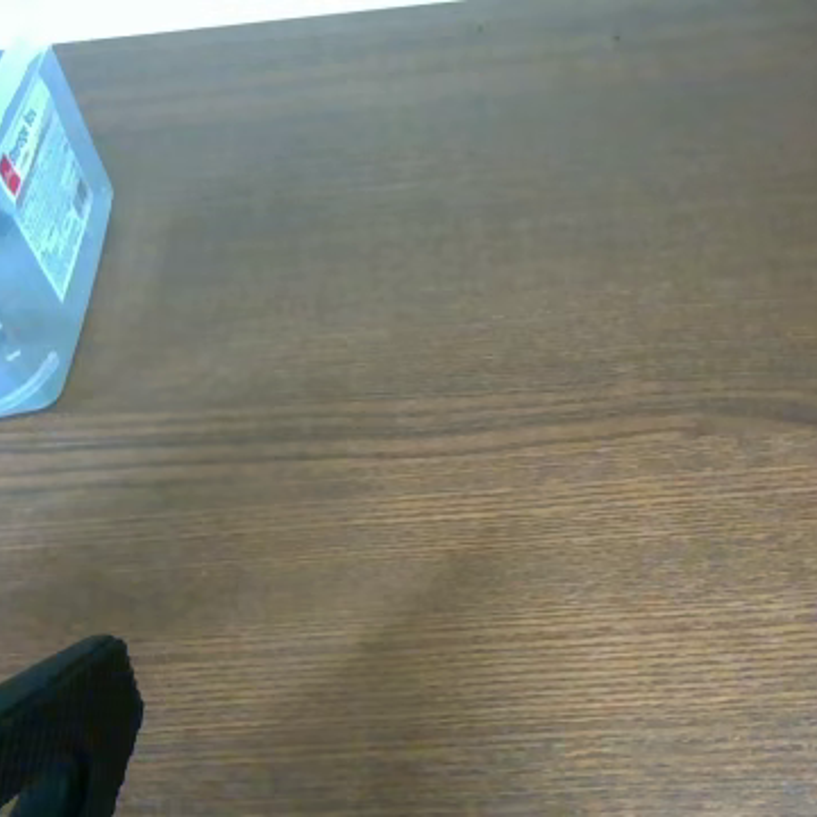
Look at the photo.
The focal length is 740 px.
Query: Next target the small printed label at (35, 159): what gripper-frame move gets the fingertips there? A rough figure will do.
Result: left 18 cm / up 4 cm / forward 23 cm
